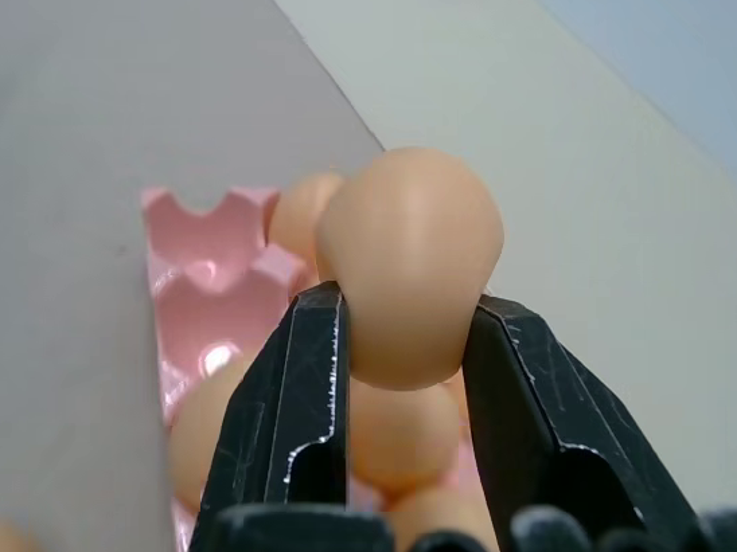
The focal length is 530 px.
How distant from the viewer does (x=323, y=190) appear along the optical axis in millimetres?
228

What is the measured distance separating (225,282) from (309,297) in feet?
0.48

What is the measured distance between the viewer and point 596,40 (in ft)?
2.02

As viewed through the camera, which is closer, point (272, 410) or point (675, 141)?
point (272, 410)

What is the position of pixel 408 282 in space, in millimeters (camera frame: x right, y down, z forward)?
(6, 1, 84)

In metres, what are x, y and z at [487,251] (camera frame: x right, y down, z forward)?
(0.020, -0.004, 0.088)

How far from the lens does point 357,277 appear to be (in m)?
0.09

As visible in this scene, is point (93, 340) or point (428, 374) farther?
point (93, 340)

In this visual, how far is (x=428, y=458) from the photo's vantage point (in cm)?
16.2

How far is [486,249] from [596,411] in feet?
0.11

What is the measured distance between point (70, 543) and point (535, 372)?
15.3cm

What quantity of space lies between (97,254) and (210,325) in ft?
0.23

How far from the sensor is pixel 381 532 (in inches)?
2.04

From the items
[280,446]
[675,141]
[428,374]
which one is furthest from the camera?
[675,141]

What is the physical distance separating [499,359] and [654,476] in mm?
24

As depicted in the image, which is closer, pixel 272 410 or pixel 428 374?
pixel 272 410

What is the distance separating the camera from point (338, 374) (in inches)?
2.67

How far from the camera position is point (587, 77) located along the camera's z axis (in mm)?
592

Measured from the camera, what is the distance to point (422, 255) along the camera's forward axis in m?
0.08

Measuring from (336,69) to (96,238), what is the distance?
25.7cm

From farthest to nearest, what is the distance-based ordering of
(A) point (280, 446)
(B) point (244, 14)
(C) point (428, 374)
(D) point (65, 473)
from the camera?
(B) point (244, 14), (D) point (65, 473), (C) point (428, 374), (A) point (280, 446)

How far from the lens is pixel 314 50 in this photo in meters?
0.43

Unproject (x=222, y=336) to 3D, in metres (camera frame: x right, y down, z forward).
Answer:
(-0.054, 0.022, 0.197)
